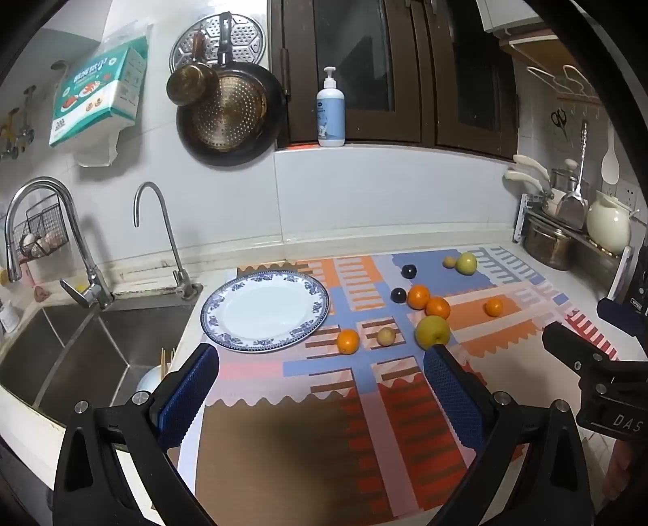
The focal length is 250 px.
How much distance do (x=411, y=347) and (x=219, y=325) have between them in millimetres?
294

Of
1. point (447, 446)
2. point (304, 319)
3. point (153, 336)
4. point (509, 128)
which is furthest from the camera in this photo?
point (509, 128)

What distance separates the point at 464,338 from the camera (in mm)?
324

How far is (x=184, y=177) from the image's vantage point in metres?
0.456

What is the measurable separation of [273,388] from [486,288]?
0.441 m

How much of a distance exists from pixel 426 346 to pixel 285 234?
1.275 ft

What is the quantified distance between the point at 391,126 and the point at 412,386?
0.568 m

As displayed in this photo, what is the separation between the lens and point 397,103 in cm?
49.2

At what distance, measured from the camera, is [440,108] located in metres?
0.497

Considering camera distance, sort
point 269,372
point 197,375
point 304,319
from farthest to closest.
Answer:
point 304,319
point 269,372
point 197,375

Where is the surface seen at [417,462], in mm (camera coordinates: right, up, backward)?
(96, -186, -182)

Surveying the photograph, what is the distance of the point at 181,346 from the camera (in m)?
0.342

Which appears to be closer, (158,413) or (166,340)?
(158,413)

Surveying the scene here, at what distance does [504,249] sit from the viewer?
1.911 feet

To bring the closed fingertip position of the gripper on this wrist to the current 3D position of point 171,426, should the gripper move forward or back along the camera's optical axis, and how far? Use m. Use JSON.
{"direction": "back", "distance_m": 0.070}

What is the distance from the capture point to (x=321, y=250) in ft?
1.882

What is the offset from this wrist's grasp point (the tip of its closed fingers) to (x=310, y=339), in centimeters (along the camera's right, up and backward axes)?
(-1.5, -5.8, -22.2)

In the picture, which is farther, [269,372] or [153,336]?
[153,336]

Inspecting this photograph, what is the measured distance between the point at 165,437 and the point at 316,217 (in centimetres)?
52.8

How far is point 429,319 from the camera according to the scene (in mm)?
313

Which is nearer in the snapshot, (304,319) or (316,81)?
(304,319)

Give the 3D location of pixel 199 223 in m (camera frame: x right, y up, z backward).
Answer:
(-0.280, 0.118, -0.515)

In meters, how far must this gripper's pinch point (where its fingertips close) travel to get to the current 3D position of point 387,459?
0.173

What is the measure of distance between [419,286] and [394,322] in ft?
0.247

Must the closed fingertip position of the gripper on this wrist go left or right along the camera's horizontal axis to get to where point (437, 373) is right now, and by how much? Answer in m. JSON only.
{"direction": "right", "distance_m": 0.051}

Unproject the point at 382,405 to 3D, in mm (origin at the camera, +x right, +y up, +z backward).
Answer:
(70, -148, -249)

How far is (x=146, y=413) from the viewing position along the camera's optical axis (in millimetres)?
56
